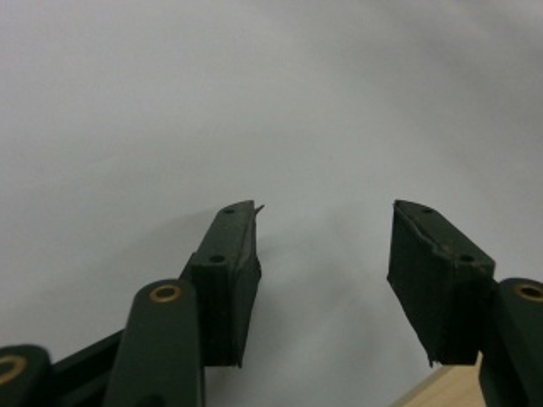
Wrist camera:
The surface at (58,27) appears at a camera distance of 14.5 centimetres.
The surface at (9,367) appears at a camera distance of 5.5 centimetres.
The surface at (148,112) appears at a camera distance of 13.5 centimetres.
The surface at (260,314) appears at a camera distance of 10.7 centimetres.
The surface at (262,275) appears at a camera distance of 11.3 centimetres.
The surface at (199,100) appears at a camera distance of 14.5 centimetres.
